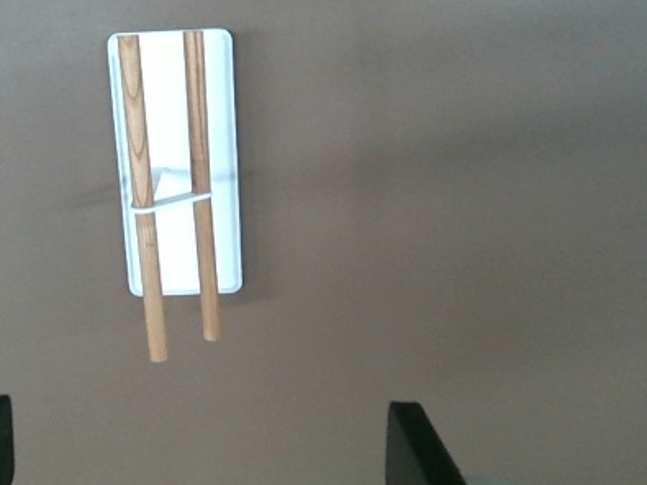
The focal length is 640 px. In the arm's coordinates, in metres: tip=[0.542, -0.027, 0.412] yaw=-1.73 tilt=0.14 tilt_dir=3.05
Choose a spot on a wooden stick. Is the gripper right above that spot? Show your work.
Wooden stick: pixel (128, 43)
Where the gripper would land: (224, 162)
Error right in the picture ≈ -0.059 m
Error up in the picture ≈ 0.103 m
Picture right, in the arm's axes = (cos(yaw), sin(yaw)) = (cos(-1.73), sin(-1.73)) = (-0.159, -0.987)
Picture up, in the arm's axes = (-sin(yaw), cos(yaw)) = (0.987, -0.159)
Move = error right × picture right + error up × picture up = -0.059 × (-0.159, -0.987) + 0.103 × (0.987, -0.159) = (0.111, 0.042) m
New position = tip + move = (0.542, -0.027) + (0.111, 0.042) = (0.653, 0.015) m
Length of the move = √(0.111² + 0.042²) = 0.119 m
Lined up (within 0.02 m)? 0.119 ≥ 0.02, so no
